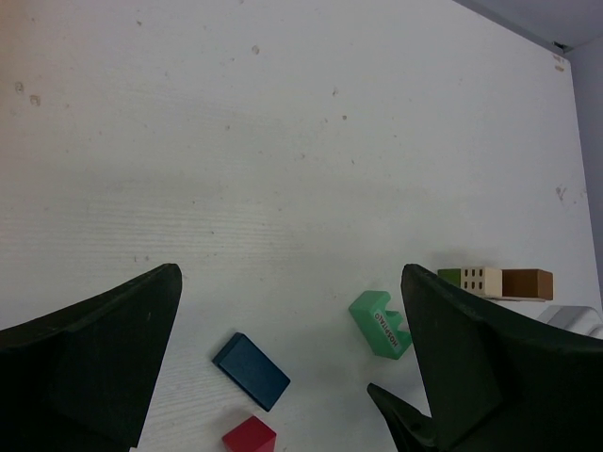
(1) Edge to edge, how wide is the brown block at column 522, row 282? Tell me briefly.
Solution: Maybe 29 mm.
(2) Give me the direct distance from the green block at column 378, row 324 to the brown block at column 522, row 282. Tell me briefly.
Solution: roughly 167 mm
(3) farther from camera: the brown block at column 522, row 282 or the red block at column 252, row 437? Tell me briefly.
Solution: It would be the brown block.
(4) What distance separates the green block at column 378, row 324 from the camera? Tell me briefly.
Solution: Maybe 339 mm.
